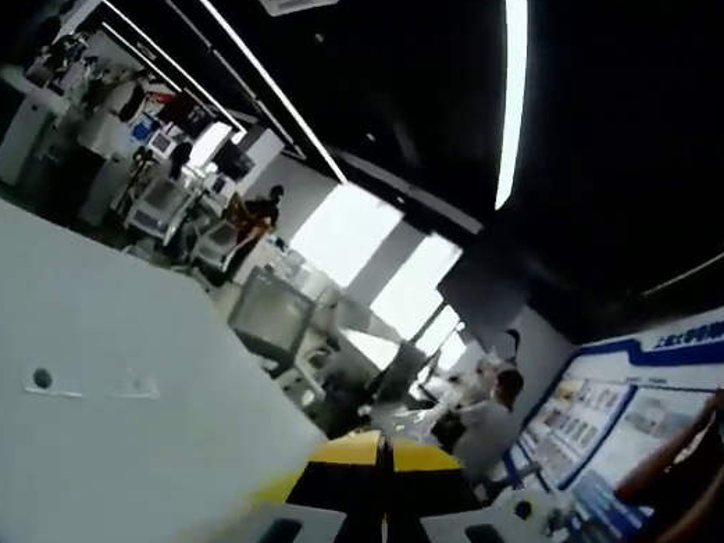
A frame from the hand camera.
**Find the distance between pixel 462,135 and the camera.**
2798 mm

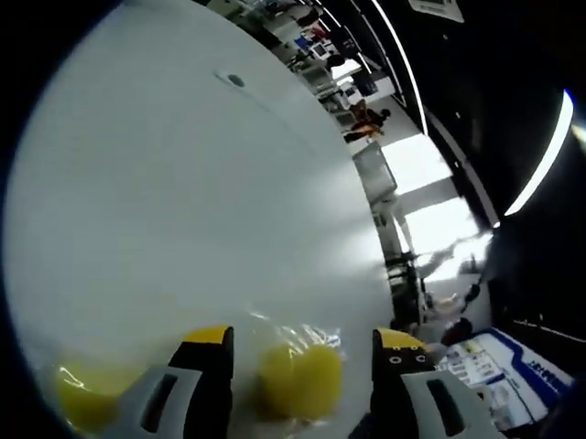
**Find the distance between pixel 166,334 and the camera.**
87 mm

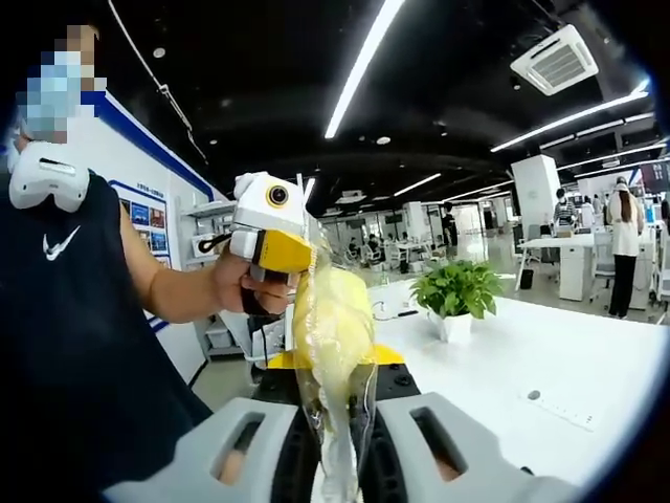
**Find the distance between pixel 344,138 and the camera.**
3184 mm

